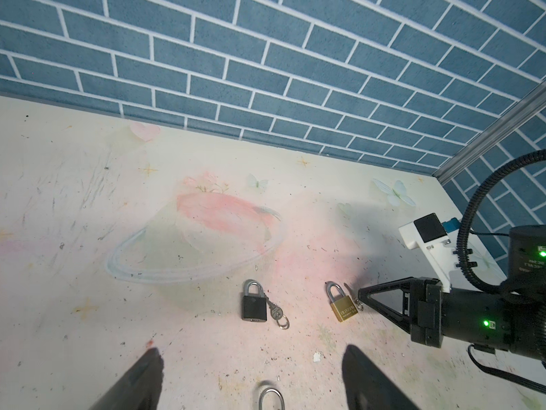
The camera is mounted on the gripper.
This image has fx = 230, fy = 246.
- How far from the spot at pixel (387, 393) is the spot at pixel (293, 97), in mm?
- 507 millimetres.
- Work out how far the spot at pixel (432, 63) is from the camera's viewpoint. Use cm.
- 51.0 centimetres.
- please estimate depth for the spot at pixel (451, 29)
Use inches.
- 18.5 inches.
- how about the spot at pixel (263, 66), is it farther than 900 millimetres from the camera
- No.
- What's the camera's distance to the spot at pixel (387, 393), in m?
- 0.068 metres.
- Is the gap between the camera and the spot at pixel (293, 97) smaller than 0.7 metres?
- Yes.
